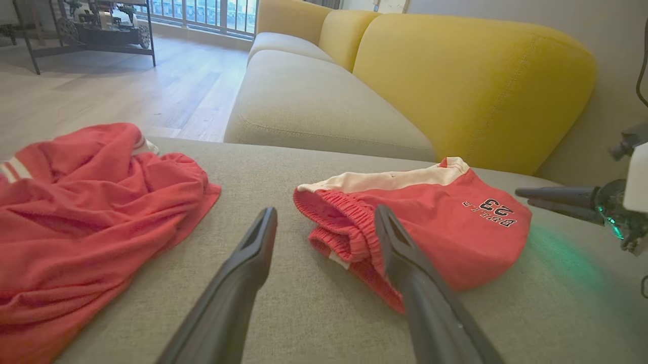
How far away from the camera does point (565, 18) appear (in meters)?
0.695

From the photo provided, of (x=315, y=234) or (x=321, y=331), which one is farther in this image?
(x=315, y=234)

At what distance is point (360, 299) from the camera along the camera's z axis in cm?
19.7

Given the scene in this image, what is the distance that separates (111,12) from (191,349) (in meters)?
3.254

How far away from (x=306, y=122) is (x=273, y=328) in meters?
0.504

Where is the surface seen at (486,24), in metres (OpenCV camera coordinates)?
(0.449, -0.471, 0.664)

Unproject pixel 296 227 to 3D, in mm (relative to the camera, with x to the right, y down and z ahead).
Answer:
(-28, 34, 244)

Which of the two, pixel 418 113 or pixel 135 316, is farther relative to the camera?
pixel 418 113

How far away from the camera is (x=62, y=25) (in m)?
1.799

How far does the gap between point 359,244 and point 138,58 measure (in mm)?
2646

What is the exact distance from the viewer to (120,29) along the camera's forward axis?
203.7 centimetres

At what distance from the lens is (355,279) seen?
0.210 metres

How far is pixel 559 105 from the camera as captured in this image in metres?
0.603

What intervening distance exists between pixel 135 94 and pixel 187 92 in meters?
0.296

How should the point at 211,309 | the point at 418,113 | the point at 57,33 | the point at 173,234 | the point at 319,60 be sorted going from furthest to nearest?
the point at 57,33 > the point at 319,60 > the point at 418,113 > the point at 173,234 > the point at 211,309

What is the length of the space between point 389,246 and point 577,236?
17.58 inches

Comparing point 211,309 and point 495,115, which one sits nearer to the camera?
point 211,309

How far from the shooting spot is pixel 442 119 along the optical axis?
29.37 inches

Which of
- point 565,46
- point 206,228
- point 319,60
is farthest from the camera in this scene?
point 319,60

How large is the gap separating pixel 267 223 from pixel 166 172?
0.163m

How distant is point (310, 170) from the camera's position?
35.0 centimetres

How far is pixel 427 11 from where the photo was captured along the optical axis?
1.388 metres

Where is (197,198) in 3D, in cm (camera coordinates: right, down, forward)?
(-11.0, 0.5, 21.3)
